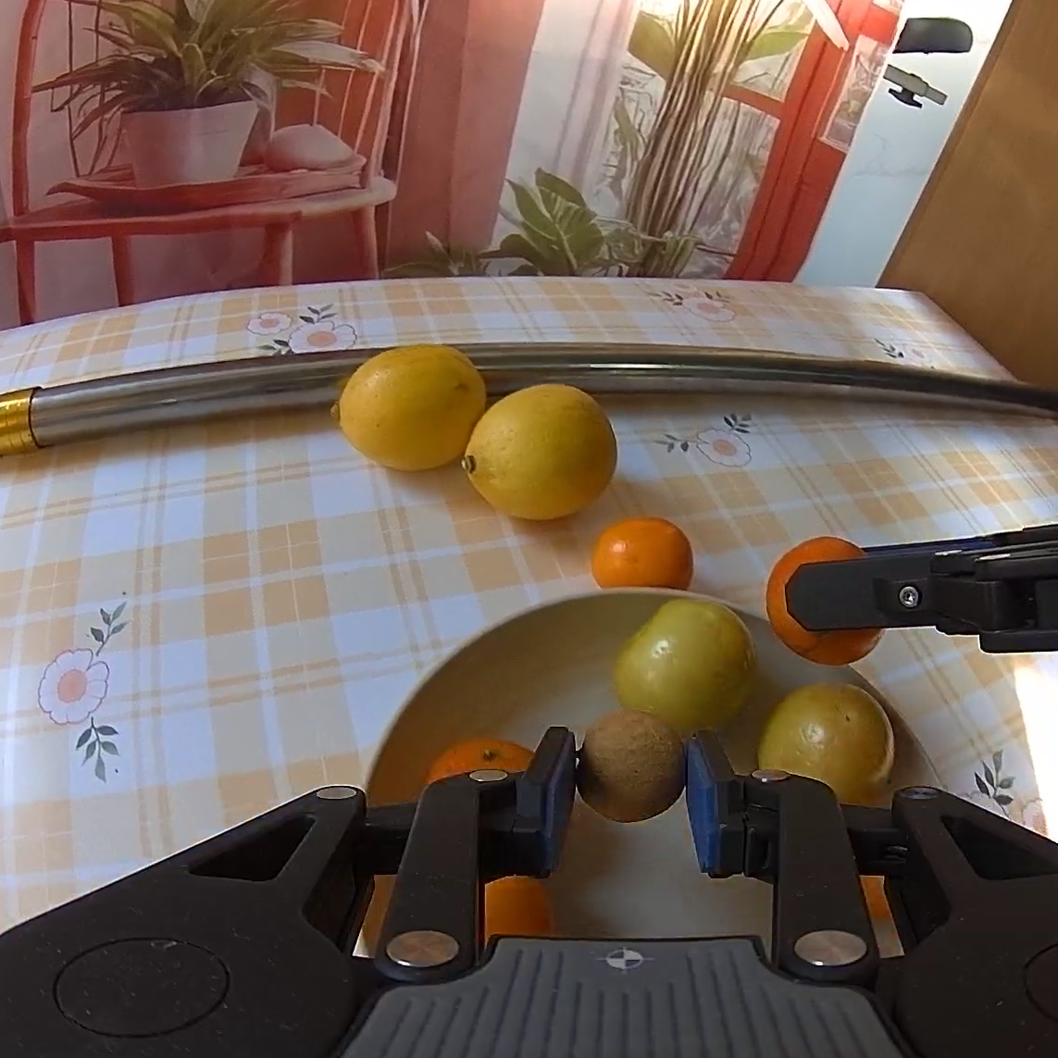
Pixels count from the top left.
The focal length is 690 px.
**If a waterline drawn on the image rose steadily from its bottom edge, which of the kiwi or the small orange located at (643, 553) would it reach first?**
the kiwi

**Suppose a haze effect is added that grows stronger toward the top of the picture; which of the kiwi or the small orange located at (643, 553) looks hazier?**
the small orange

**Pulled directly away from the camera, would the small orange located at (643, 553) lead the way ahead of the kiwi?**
yes

